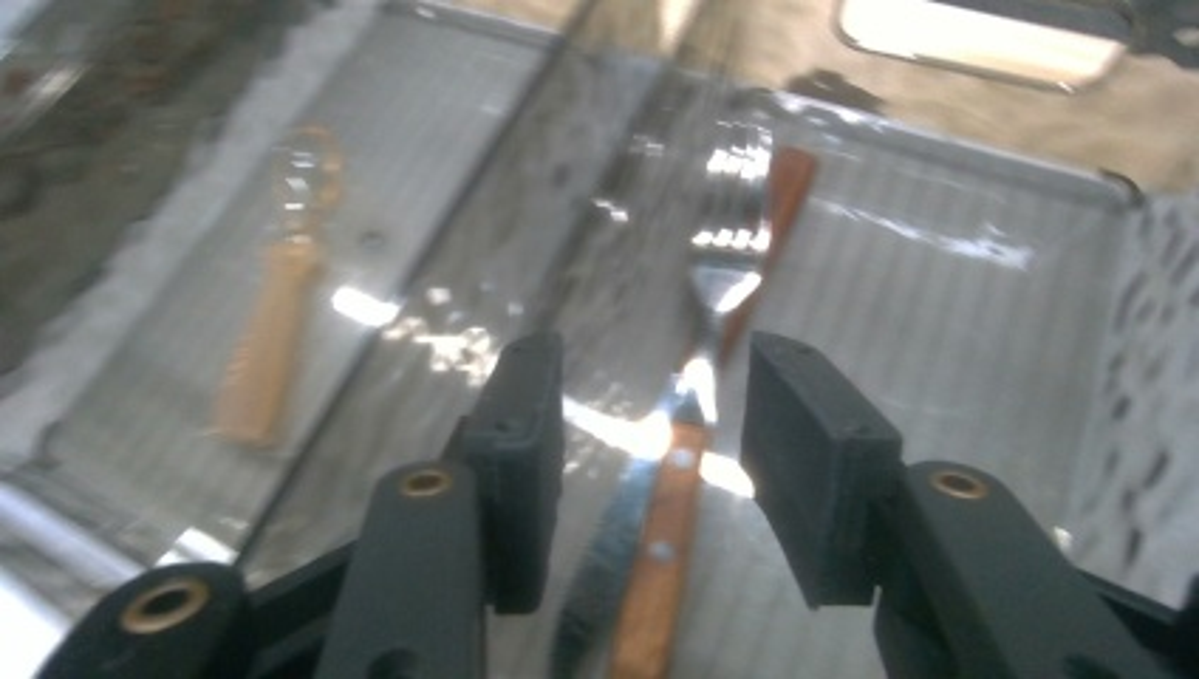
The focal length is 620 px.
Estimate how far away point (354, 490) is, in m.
0.16
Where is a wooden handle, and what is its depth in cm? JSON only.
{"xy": [253, 400], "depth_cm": 22.1}
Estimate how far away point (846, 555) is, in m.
0.07
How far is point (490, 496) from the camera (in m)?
0.07
